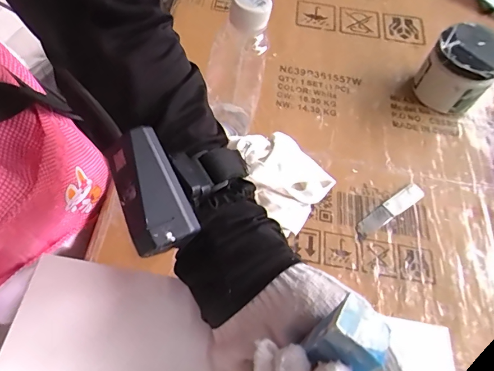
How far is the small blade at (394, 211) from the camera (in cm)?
42.6
